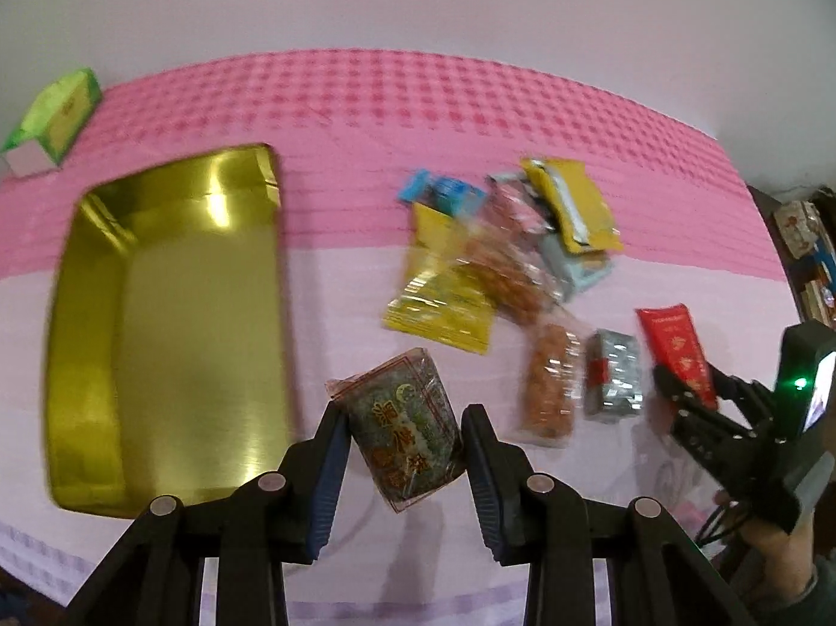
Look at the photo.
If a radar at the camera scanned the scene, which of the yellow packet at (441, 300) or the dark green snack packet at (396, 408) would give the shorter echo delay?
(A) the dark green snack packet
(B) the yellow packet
(A)
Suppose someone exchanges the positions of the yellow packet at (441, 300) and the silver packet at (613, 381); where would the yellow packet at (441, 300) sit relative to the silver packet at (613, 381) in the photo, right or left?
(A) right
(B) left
(A)
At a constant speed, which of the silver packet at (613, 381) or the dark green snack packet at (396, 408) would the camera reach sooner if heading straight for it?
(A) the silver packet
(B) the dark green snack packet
(B)
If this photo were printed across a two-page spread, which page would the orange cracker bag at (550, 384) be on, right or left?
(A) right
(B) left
(A)
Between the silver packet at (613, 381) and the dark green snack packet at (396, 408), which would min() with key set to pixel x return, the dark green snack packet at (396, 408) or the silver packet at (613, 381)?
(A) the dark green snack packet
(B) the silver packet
(A)
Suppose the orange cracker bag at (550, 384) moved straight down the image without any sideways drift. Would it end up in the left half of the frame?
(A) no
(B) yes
(A)
